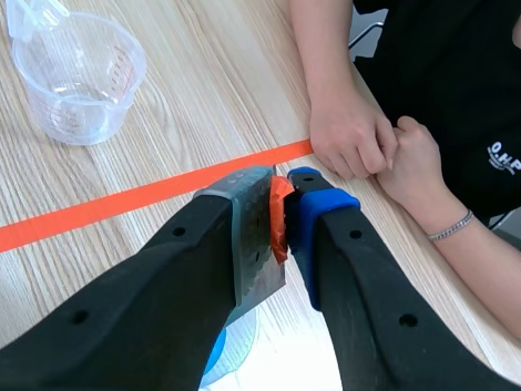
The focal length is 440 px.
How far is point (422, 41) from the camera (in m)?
0.60
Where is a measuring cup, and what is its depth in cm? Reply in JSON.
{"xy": [80, 64], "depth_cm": 39.4}
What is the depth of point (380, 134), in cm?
51.9
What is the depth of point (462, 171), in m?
0.62
